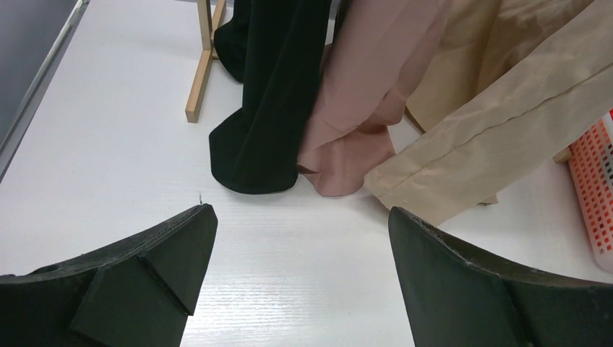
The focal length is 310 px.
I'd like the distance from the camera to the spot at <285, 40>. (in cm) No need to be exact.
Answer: Relative to the camera, the spot at <285, 40> sits at a depth of 23 cm.
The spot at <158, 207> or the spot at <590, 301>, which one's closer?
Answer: From the camera's viewpoint, the closer of the spot at <590, 301> and the spot at <158, 207> is the spot at <590, 301>.
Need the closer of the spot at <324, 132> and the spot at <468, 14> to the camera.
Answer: When the spot at <324, 132> and the spot at <468, 14> are compared by distance to the camera, the closer is the spot at <324, 132>.
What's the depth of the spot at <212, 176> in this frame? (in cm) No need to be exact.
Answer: From the viewpoint of this photo, the spot at <212, 176> is 39 cm away.
